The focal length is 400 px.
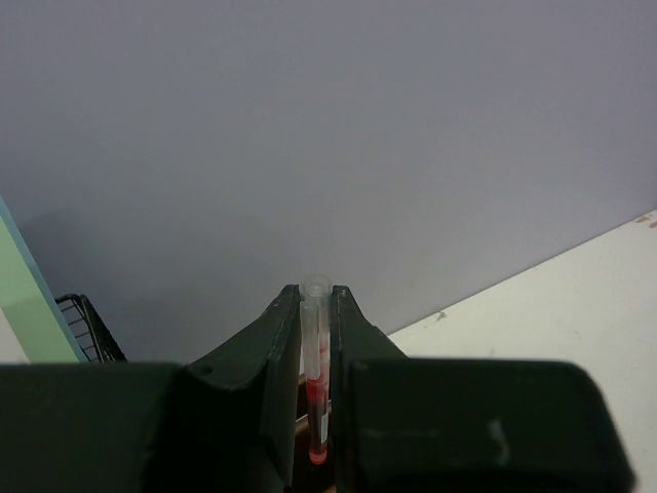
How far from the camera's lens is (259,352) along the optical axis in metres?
0.086

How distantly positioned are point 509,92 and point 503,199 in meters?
0.127

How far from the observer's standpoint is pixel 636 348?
0.443m

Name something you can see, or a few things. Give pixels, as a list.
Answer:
- red pen (316, 394)

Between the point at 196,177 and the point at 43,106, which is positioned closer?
the point at 43,106

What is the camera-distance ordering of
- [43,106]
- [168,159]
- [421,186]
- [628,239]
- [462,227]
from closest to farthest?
[43,106] → [168,159] → [421,186] → [462,227] → [628,239]

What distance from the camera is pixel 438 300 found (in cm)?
52.4

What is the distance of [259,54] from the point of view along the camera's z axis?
0.300m

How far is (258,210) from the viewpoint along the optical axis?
1.175 feet

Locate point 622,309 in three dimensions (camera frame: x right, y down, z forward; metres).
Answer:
(0.361, 0.072, 0.491)

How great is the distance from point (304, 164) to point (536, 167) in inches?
12.02

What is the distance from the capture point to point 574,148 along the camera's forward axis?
0.502m

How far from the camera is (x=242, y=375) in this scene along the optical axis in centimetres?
7.0

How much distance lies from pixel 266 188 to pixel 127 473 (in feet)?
1.087

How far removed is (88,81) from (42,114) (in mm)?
37

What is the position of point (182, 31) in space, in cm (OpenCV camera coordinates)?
(-10.2, -15.1, 27.2)

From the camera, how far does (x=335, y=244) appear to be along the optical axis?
0.412 m

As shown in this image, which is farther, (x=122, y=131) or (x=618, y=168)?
(x=618, y=168)
